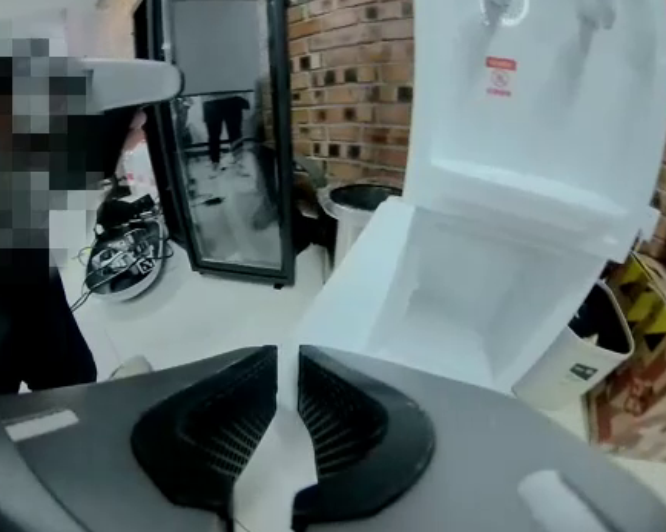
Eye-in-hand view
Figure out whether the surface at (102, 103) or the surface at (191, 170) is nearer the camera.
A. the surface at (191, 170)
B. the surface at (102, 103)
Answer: B. the surface at (102, 103)
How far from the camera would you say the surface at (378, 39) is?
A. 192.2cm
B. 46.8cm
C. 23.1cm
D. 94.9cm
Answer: B. 46.8cm
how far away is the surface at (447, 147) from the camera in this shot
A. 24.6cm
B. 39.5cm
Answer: A. 24.6cm
